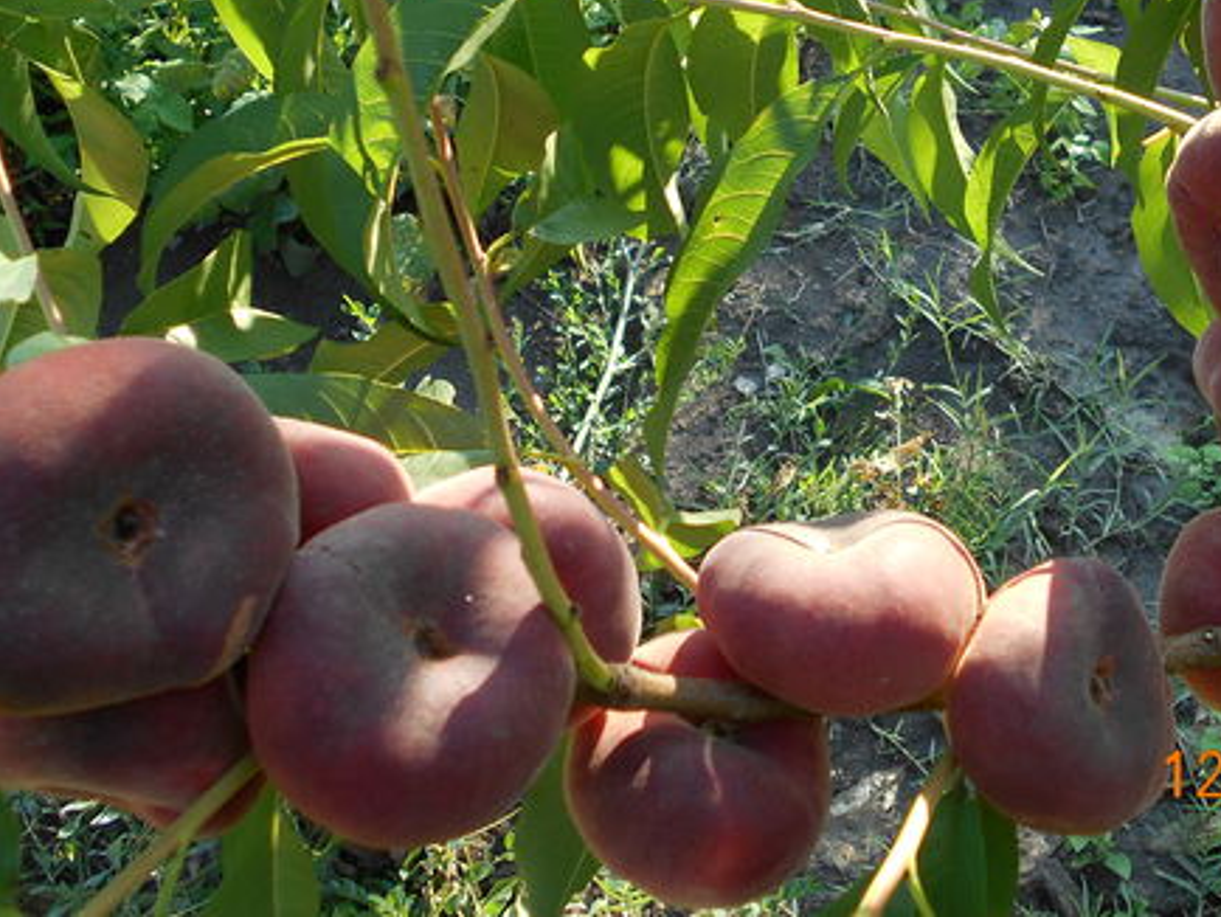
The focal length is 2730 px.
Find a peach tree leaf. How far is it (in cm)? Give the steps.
Location: (732, 237)
Endpoints: (642, 437), (808, 85)
Size in pixels = √((808 − 642)² + (437 − 85)²) = 389 px
Real size ≈ 8.9 cm
Depth = focal length × real size ÷ size in pixels = 2730 × 8.9 ÷ 389 = 62.5 cm
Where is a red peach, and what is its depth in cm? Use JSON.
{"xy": [94, 527], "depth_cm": 46.4}
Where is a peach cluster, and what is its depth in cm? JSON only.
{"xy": [448, 653], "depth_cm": 48.9}
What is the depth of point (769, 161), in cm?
62.5
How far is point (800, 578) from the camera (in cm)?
53.4
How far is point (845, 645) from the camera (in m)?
0.528
